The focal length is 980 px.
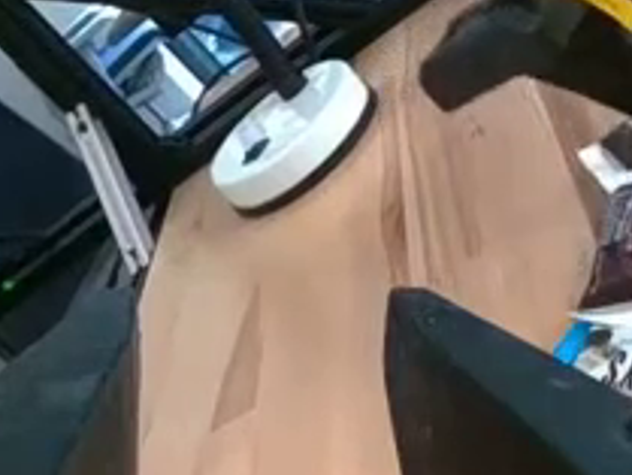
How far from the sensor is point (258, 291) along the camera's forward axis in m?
0.585

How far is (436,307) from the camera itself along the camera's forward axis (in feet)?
0.336

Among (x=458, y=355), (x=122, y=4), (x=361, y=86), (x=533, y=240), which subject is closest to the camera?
(x=458, y=355)

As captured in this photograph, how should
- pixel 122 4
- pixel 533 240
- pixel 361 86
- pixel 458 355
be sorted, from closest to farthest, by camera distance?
pixel 458 355
pixel 533 240
pixel 361 86
pixel 122 4

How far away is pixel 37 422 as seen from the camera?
0.073 m

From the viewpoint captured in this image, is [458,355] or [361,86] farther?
[361,86]

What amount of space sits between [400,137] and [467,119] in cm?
5.5

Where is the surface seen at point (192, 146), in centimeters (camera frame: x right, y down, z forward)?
(-10.5, -7.6, 82.0)

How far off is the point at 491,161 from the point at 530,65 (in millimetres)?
183

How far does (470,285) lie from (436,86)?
122 millimetres

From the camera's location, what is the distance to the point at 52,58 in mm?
782

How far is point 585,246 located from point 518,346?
0.331 metres

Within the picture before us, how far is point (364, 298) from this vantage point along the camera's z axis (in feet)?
1.639

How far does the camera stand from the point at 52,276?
37.48 inches

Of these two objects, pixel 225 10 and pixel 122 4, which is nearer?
pixel 225 10

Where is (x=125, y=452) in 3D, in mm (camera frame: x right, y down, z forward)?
(-19, 21, 96)

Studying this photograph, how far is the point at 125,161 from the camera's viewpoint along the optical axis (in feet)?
2.724

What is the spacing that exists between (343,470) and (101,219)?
0.546m

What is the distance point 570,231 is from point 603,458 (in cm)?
36.6

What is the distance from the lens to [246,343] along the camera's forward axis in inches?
21.64

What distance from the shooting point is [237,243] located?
25.97 inches

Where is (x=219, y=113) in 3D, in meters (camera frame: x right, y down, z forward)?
(-0.083, -0.105, 0.827)

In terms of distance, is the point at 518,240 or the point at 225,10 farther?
the point at 225,10
